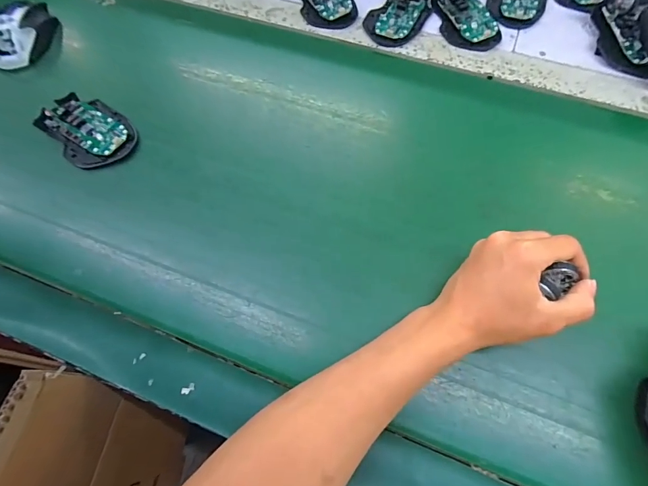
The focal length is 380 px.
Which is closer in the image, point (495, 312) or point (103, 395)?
point (495, 312)

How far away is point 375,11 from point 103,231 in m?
0.432

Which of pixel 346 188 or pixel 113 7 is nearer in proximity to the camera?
pixel 346 188

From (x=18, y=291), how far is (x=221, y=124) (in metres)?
0.254

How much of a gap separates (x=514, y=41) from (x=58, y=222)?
573 millimetres

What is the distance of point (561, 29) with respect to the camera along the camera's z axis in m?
0.467

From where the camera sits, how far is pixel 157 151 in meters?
0.421

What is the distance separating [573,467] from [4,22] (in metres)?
0.760

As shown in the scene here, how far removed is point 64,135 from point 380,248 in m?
0.372

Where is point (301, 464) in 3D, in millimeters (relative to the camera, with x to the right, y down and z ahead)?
(-14, 137, 238)

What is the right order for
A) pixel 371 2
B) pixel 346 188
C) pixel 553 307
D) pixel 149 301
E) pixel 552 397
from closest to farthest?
pixel 553 307 < pixel 552 397 < pixel 149 301 < pixel 346 188 < pixel 371 2

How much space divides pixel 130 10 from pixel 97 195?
307 mm

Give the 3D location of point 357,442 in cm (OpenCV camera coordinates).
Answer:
(2.3, 13.2, 25.2)

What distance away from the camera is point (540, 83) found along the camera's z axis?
1.410 feet

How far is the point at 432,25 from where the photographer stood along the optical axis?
1.580 feet

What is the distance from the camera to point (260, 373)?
32.4 centimetres

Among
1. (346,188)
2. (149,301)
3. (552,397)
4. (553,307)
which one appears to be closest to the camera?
(553,307)

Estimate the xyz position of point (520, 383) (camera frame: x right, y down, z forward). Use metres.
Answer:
(0.161, 0.114, 0.302)

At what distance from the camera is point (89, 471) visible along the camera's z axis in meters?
0.366

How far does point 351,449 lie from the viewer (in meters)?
0.252

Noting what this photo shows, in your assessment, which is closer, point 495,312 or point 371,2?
point 495,312

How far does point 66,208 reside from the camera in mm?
407

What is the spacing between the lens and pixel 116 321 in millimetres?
346
